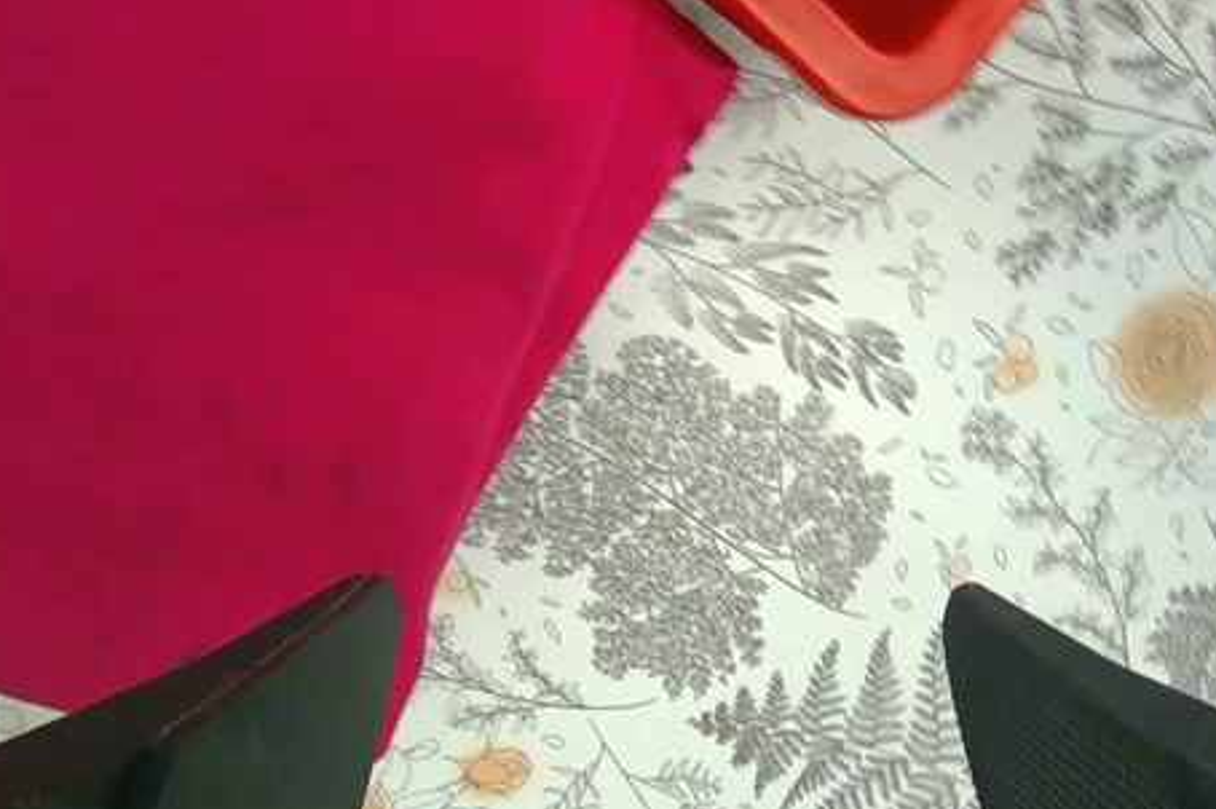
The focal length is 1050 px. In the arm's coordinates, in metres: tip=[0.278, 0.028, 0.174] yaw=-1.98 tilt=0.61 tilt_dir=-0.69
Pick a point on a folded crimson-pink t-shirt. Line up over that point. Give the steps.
Folded crimson-pink t-shirt: pixel (188, 223)
Where the gripper would land: (563, 379)
Error right in the image ≈ -0.079 m
Error up in the image ≈ 0.049 m
Image right, in the arm's axes = (cos(yaw), sin(yaw)) = (cos(-1.98), sin(-1.98)) = (-0.398, -0.917)
Image up, in the arm's axes = (-sin(yaw), cos(yaw)) = (0.917, -0.398)
Move = error right * image right + error up * image up = -0.079 * (-0.398, -0.917) + 0.049 * (0.917, -0.398) = (0.076, 0.053) m
Target = tip + move = (0.278, 0.028) + (0.076, 0.053) = (0.354, 0.081) m
Distance to move = sqrt(0.076^2 + 0.053^2) = 0.093 m
Lined up before moving (within 0.02 m)? 0.093 >= 0.02, so no
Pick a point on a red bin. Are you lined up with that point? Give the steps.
Red bin: pixel (909, 9)
Where the gripper would land: (563, 379)
Error right in the image ≈ 0.068 m
Error up in the image ≈ 0.090 m
Image right, in the arm's axes = (cos(yaw), sin(yaw)) = (cos(-1.98), sin(-1.98)) = (-0.398, -0.917)
Image up, in the arm's axes = (-sin(yaw), cos(yaw)) = (0.917, -0.398)
Move = error right * image right + error up * image up = 0.068 * (-0.398, -0.917) + 0.090 * (0.917, -0.398) = (0.055, -0.098) m
Target = tip + move = (0.278, 0.028) + (0.055, -0.098) = (0.333, -0.070) m
Distance to move = sqrt(0.055^2 + (-0.098)^2) = 0.112 m
Lined up (within 0.02 m)? 0.112 >= 0.02, so no
